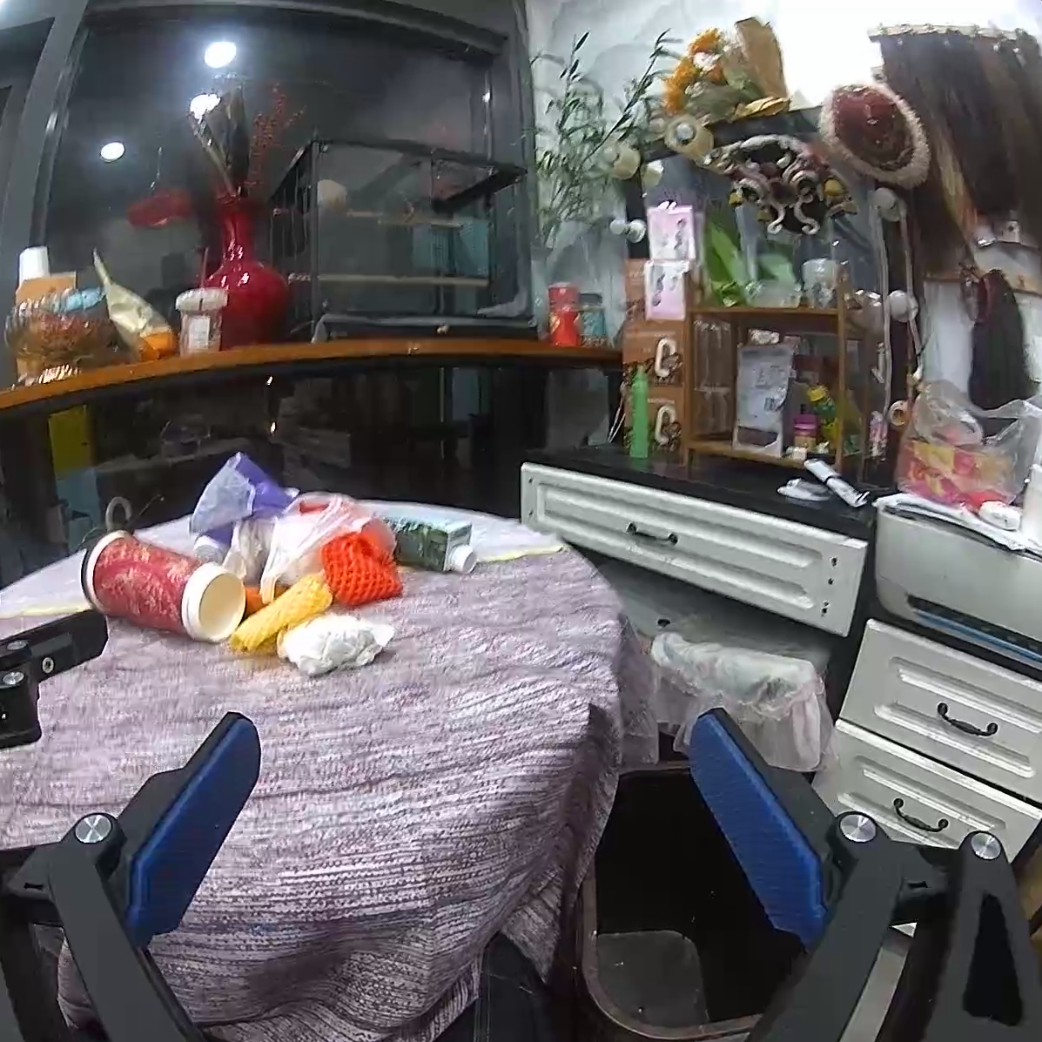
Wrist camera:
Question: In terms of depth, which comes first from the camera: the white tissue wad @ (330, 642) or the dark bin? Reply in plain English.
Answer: Pretty sure it's the white tissue wad.

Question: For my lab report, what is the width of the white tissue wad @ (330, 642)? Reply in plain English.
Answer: It's about 4.0 cm across.

